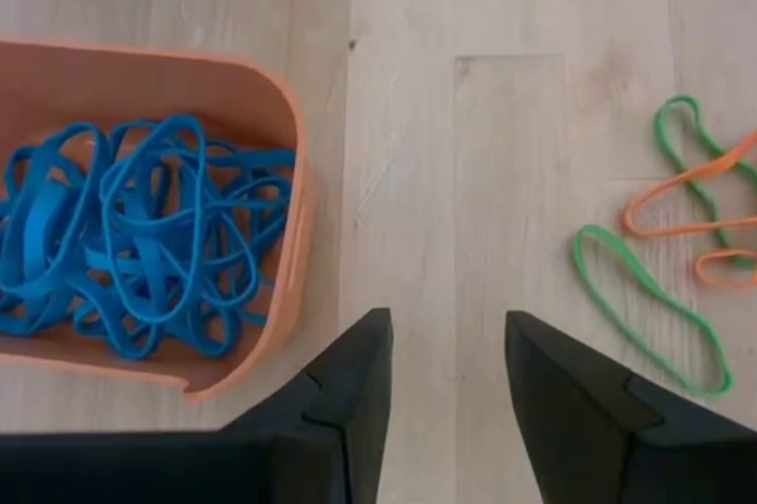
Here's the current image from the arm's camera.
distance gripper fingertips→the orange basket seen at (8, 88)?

0.189 m.

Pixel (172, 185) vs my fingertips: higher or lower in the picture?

Higher.

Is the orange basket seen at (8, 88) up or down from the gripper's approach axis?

Up.

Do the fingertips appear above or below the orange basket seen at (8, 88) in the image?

Below.

